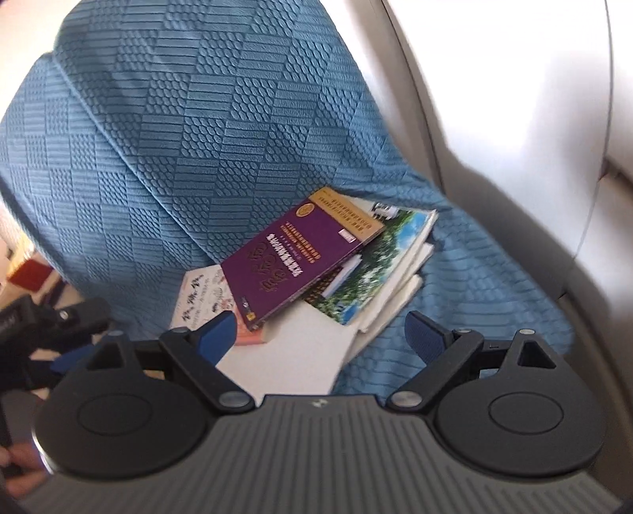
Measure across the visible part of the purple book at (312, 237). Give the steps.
True size ≈ 20.1 cm
Opposite edges: (234, 298), (355, 205)
Size in pixels = sqrt((355 - 234)^2 + (298 - 205)^2) = 153 px
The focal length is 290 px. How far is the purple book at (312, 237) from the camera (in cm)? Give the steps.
Depth = focal length * true size / size in pixels = 290 * 20.1 / 153 = 38.1 cm
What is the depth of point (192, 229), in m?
0.41
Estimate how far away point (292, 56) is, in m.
0.31
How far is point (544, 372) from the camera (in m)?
0.06
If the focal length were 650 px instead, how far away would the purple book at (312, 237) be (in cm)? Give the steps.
Depth = focal length * true size / size in pixels = 650 * 20.1 / 153 = 85.4 cm
